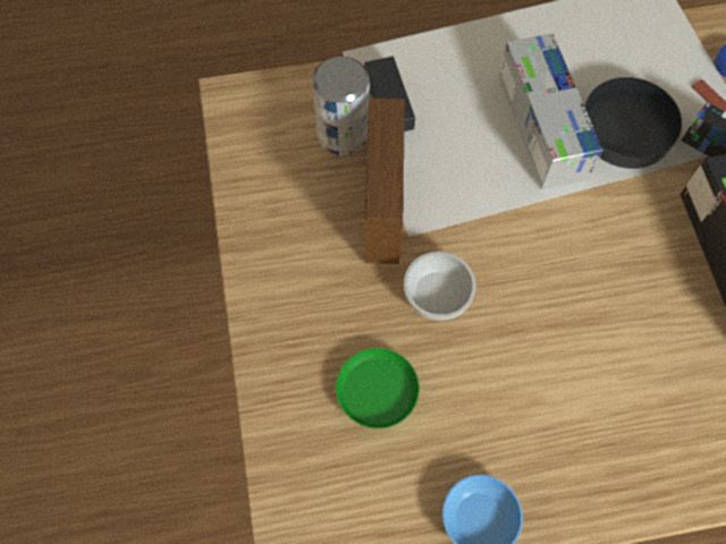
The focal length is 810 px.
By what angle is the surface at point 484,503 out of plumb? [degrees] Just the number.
90

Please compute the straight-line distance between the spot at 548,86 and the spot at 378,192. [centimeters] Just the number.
28

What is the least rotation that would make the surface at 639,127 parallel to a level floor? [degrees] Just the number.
0

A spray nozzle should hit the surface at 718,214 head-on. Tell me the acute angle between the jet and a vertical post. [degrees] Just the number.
90

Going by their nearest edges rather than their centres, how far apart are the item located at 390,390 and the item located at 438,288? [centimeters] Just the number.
5

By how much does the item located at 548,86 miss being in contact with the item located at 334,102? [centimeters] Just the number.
19

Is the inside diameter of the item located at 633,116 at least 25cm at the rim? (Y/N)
N

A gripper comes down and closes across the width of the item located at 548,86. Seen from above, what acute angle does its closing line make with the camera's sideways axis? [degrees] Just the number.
13

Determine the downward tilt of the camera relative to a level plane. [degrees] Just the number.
66

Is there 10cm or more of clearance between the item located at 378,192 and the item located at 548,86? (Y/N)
Y

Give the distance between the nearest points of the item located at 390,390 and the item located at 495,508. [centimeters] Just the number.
9

